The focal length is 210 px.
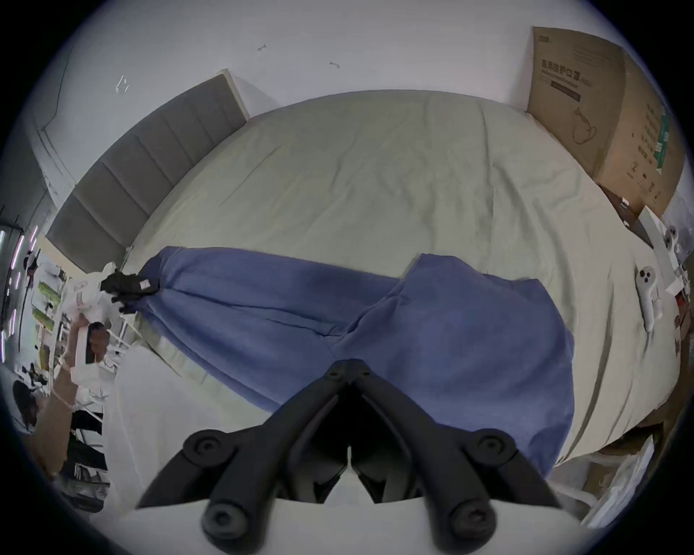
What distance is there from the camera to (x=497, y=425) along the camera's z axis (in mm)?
111

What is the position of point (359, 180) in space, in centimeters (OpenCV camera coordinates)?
(2.0, -15.7, 30.6)

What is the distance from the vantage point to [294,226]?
11.01 inches

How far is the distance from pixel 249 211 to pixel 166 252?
0.216m

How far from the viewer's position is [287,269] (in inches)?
9.27

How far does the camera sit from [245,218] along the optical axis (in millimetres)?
318

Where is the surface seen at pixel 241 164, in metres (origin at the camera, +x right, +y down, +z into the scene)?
(-0.286, -0.307, 0.456)

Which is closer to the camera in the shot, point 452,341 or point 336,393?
point 336,393

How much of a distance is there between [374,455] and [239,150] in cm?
78.3

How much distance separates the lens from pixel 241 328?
0.195 metres

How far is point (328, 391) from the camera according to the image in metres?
0.076

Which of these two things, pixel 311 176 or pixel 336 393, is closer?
pixel 336 393

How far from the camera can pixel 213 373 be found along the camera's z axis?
191 millimetres

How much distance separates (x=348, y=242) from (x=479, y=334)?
6.91 inches

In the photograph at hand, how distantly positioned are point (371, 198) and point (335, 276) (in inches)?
5.35

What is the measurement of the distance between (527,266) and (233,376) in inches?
14.05

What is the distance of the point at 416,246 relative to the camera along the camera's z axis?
22.6cm

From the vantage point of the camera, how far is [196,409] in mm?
172

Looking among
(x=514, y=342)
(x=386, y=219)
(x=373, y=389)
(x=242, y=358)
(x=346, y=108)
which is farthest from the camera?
(x=346, y=108)

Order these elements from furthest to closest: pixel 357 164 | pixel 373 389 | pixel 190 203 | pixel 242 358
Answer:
pixel 190 203 → pixel 357 164 → pixel 242 358 → pixel 373 389

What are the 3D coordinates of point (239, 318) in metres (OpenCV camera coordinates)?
(-0.119, 0.044, 0.204)

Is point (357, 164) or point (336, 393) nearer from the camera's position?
point (336, 393)

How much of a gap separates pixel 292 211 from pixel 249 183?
0.186m
